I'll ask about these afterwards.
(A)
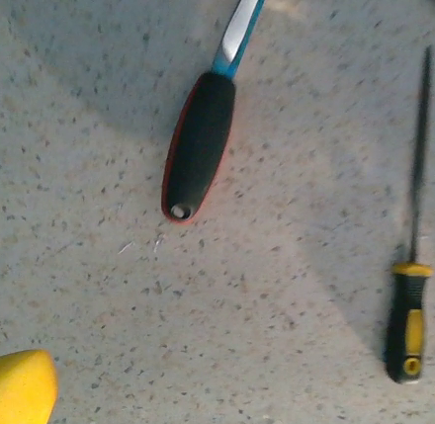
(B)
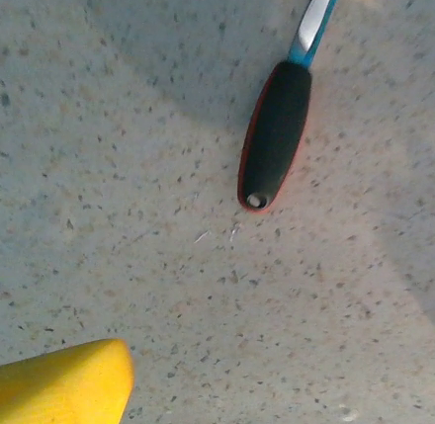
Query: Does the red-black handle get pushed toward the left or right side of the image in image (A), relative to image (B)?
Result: Left
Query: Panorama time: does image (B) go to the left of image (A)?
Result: Yes
